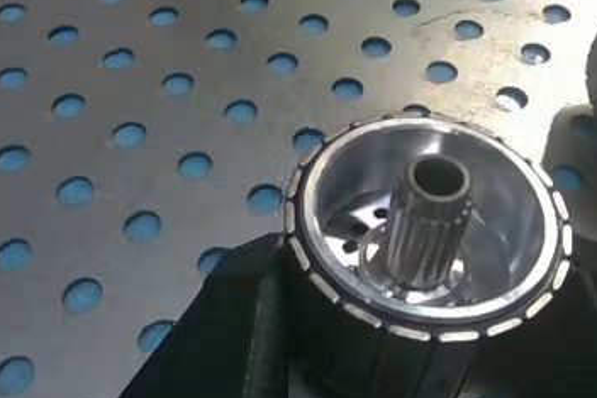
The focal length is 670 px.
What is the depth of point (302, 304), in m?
0.09
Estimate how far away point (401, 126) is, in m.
0.10
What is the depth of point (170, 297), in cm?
10.7
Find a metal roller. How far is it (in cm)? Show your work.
Pixel: (424, 265)
Opposite edges: (296, 274), (570, 251)
Size in pixels = √((570 - 296)² + (274 - 251)²) = 275 px
True size ≈ 3.7 cm
Distance = focal length · true size / size in pixels = 670 · 3.7 / 275 = 9.0 cm
